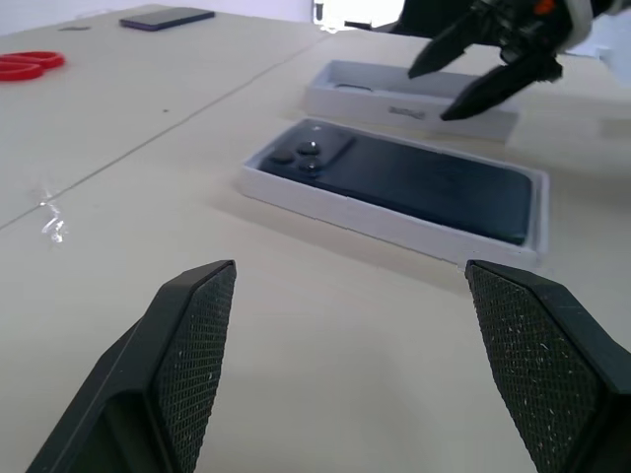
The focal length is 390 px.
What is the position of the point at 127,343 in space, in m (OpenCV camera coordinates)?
(-0.031, 0.017, 0.064)

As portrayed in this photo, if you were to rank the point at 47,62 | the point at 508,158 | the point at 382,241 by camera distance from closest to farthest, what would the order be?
the point at 382,241 < the point at 508,158 < the point at 47,62

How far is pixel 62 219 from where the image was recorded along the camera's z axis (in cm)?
22.7

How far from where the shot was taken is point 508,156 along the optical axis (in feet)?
1.011

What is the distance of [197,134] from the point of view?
319mm

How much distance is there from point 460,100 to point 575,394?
0.270m

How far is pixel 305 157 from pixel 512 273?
17.3cm

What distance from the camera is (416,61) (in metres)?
0.328

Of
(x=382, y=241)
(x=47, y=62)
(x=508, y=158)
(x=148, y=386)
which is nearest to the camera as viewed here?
(x=148, y=386)

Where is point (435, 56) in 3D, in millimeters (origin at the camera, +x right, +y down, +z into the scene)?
(98, -150, 316)

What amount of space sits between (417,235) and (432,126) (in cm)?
16.5

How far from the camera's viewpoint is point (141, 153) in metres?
0.290

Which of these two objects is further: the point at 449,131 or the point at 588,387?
the point at 449,131

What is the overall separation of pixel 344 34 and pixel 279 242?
0.568 metres

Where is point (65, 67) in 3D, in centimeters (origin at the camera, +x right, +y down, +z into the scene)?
(-29.1, -20.0, 44.6)

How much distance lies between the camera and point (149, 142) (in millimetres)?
304

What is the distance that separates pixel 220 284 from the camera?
0.091m

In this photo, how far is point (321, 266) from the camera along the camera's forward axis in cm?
20.5

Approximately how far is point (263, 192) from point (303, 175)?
29 millimetres

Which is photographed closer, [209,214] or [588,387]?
[588,387]

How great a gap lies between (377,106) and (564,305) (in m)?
0.295

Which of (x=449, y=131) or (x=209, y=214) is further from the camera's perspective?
(x=449, y=131)

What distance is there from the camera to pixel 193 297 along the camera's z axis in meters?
0.074
